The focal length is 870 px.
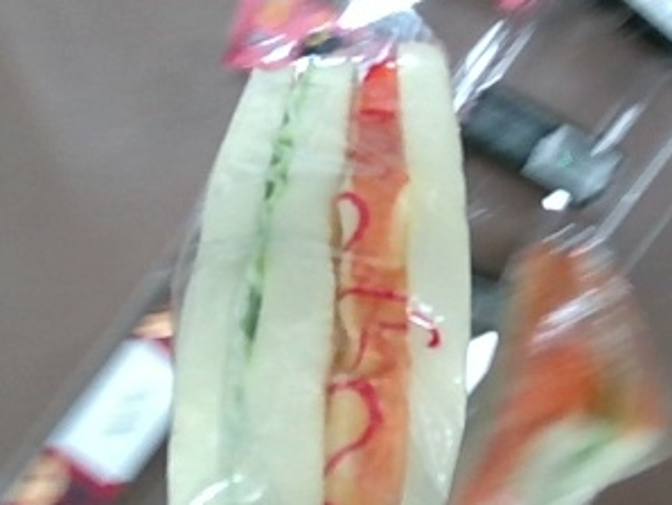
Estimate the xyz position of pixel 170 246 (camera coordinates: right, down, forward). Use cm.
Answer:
(-10.4, -0.4, 55.6)

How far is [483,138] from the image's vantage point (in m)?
0.396

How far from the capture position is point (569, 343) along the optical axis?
0.326 metres

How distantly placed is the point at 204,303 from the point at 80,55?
445mm

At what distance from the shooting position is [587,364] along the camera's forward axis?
319 mm

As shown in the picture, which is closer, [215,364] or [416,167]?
[215,364]

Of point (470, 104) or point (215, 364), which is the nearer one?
point (215, 364)

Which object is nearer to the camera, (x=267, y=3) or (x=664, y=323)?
(x=267, y=3)

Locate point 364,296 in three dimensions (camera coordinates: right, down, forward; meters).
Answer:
(0.005, 0.007, 0.137)

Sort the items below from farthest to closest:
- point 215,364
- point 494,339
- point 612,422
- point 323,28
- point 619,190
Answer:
point 619,190 > point 323,28 > point 494,339 > point 612,422 > point 215,364

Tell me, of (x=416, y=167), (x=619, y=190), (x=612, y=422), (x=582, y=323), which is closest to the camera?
(x=416, y=167)

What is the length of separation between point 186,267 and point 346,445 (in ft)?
0.137

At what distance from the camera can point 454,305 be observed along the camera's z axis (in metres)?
0.141

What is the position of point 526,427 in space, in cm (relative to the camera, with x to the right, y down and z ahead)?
(6.9, 6.3, 31.3)

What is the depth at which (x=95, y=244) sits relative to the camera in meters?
0.558

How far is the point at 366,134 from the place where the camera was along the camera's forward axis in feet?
0.524

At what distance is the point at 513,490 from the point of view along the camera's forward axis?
343mm

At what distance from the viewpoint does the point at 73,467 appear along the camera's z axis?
464 millimetres

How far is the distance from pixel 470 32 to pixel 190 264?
16.38 inches

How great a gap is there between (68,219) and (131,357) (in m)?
0.143

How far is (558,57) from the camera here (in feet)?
1.722

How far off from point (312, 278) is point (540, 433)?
7.81 inches

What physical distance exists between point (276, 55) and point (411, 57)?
308mm
